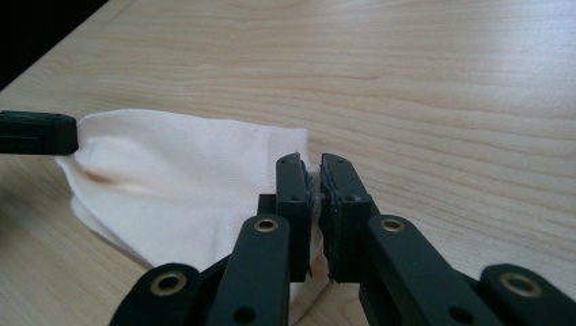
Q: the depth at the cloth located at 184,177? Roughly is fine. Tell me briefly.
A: About 16 centimeters.
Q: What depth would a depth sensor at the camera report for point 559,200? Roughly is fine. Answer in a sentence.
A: I'd estimate 11 centimeters.
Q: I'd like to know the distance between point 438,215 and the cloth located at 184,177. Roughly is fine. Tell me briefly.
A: About 13 centimeters apart.
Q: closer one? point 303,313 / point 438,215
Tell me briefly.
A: point 303,313
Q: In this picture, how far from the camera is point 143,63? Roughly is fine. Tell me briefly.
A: 30 centimeters, roughly.
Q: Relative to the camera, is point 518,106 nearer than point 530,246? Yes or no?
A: no
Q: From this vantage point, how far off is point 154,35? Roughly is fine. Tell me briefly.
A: Maybe 33 centimeters.
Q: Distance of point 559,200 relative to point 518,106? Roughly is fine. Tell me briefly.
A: Around 5 centimeters, point to point.
